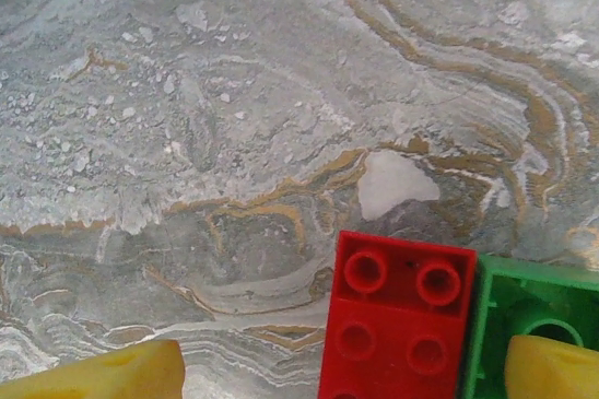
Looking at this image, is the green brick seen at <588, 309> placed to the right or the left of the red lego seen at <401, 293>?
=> right
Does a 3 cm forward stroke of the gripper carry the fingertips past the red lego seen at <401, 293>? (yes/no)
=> Yes
